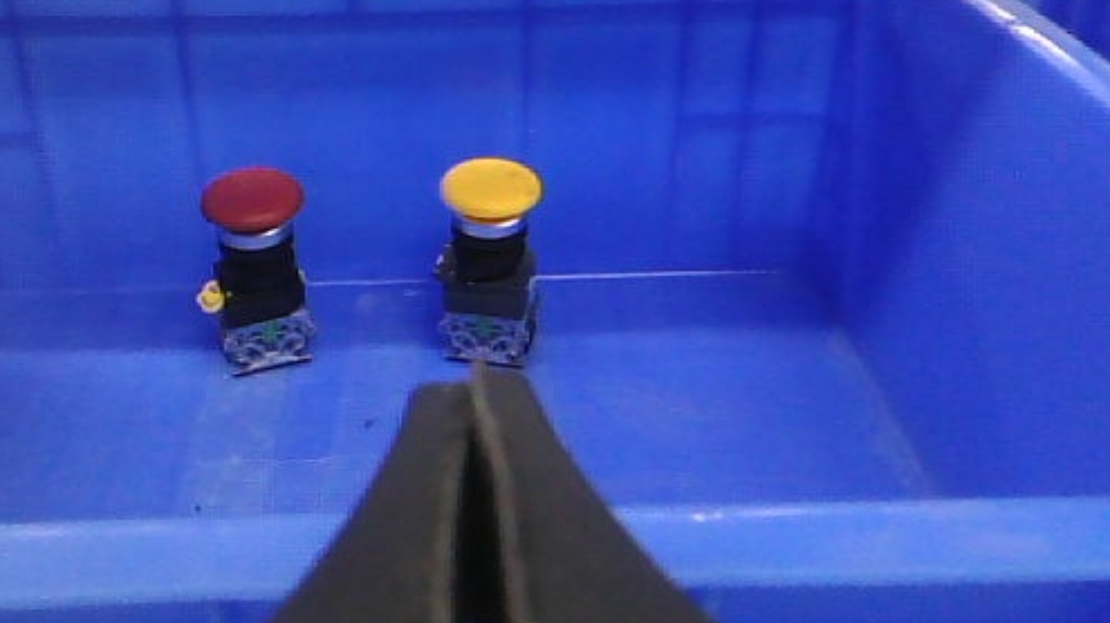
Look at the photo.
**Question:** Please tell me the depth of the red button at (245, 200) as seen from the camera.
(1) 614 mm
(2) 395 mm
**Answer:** 2

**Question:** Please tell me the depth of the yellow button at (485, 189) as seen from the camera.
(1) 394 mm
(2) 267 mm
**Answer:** 1

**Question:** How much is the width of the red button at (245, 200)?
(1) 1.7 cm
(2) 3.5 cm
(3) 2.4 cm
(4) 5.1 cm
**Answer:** 2

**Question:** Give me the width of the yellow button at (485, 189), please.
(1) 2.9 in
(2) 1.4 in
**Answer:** 2

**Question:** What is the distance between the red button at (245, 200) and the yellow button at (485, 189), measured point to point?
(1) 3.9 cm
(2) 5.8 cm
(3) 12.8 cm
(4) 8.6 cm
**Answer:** 4

